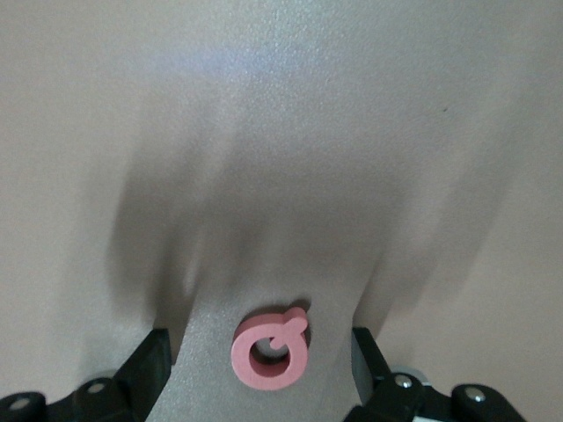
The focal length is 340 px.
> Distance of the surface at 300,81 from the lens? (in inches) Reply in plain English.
Looking through the camera, the surface at 300,81 is about 5.0 inches away.
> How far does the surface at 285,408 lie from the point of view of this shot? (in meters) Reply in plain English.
The surface at 285,408 has a depth from the camera of 0.157 meters.
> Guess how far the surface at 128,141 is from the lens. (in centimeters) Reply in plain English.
The z-distance from the camera to the surface at 128,141 is 13.0 centimeters.
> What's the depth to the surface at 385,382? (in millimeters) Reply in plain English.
The camera sees the surface at 385,382 at a depth of 107 millimeters.
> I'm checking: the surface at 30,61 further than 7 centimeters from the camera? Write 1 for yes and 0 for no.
1
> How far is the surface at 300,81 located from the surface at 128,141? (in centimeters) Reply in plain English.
The segment joining the surface at 300,81 and the surface at 128,141 has a length of 6.9 centimeters.
